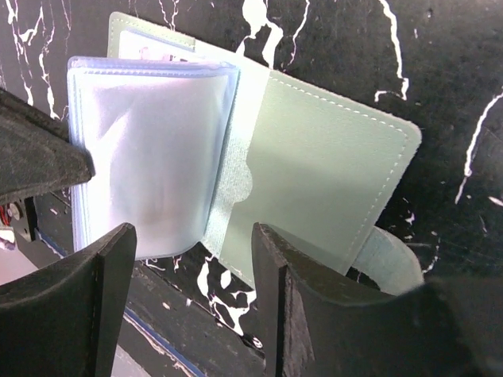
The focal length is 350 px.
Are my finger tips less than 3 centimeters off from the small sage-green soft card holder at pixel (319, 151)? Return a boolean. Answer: false
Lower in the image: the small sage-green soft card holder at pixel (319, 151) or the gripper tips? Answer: the gripper tips
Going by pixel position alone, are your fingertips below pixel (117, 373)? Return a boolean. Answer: false
